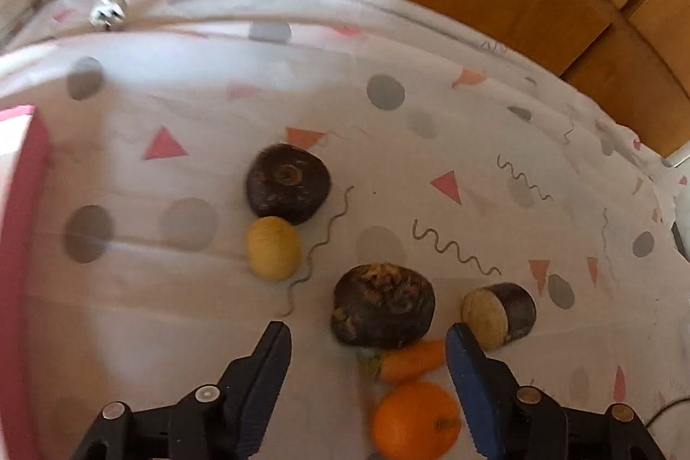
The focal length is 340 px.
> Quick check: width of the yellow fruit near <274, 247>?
Around 25 millimetres
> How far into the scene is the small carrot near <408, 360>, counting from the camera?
Around 144 millimetres
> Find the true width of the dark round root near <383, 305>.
Around 45 millimetres
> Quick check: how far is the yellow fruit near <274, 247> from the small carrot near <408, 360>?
Around 78 millimetres
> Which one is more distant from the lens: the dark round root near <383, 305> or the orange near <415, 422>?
The dark round root
